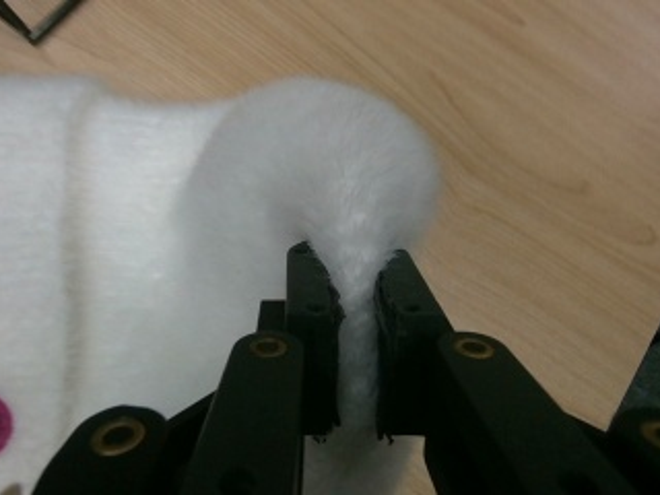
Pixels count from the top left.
Q1. Estimate how far from the lens the surface at (376, 242) is.
1: 0.110m
2: 0.482m
3: 0.230m
A1. 1

Q2. The surface at (572, 326) — depth?
1: 0.220m
2: 0.102m
3: 1.029m
4: 0.476m
A2. 1

Q3. Which is nearest the camera out of the surface at (102, 203) and the surface at (448, 46)?
1: the surface at (102, 203)
2: the surface at (448, 46)
A3. 1

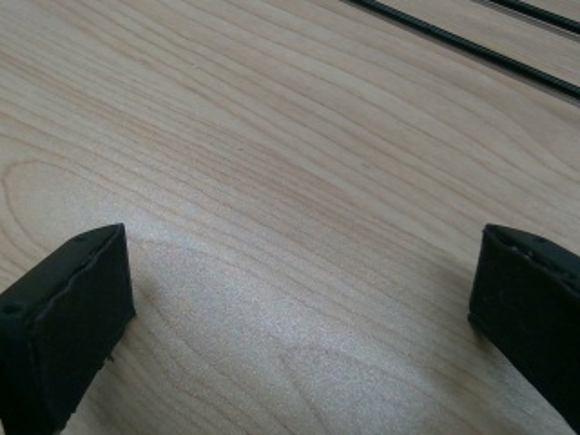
Q4. Estimate how far from the lens the surface at (510, 276) is.
1: 0.076m
2: 0.300m
3: 0.151m
4: 0.038m
A4. 1

Q5. The surface at (499, 135) — depth?
1: 0.269m
2: 0.062m
3: 0.129m
4: 0.030m
A5. 3

Q6. Which is nearest the camera out of the surface at (354, 263) and the surface at (256, 102)?
1: the surface at (256, 102)
2: the surface at (354, 263)
A6. 2

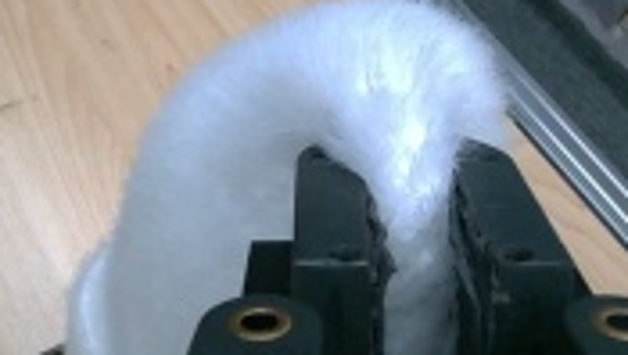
Q7. Estimate how far from the lens the surface at (561, 353) is.
1: 0.071m
2: 0.035m
3: 0.144m
A7. 1

Q8. The surface at (5, 66) — depth?
1: 0.635m
2: 0.453m
A8. 2

Q9. Which is nearest the camera out of the surface at (550, 313) and the surface at (87, 220)?
1: the surface at (550, 313)
2: the surface at (87, 220)
A9. 1

